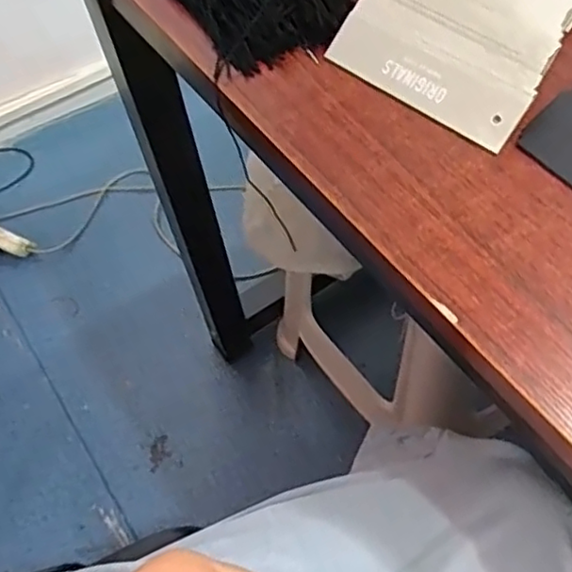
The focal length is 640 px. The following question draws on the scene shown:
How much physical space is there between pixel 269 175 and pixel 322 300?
44.3 cm

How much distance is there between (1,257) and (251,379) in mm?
526

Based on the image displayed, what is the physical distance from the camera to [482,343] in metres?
0.27

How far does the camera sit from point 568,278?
0.29 m

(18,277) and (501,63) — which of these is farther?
(18,277)

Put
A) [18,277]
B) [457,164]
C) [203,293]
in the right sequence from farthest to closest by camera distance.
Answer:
[18,277] > [203,293] > [457,164]

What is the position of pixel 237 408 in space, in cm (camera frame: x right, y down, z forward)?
(-7.3, 19.5, 106.7)

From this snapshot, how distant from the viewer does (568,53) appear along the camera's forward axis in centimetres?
37.8

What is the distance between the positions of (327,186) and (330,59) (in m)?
0.10

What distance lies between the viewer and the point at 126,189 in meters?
1.34

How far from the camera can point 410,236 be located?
0.31 meters

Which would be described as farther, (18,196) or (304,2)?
(18,196)

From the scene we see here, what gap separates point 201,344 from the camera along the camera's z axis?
3.629 ft

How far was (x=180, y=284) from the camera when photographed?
1.22 meters

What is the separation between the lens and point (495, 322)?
0.904ft

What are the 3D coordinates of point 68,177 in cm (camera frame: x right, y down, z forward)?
(-43.7, -22.3, 135.8)

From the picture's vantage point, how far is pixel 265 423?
104.3 centimetres

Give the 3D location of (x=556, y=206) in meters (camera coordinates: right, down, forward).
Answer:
(0.137, -0.040, 0.310)

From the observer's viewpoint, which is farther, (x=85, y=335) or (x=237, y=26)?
(x=85, y=335)

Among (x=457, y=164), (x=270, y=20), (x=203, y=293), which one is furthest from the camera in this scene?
(x=203, y=293)

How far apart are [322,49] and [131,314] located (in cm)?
85.2

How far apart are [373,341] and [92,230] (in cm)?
60.1

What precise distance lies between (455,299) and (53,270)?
1085 millimetres
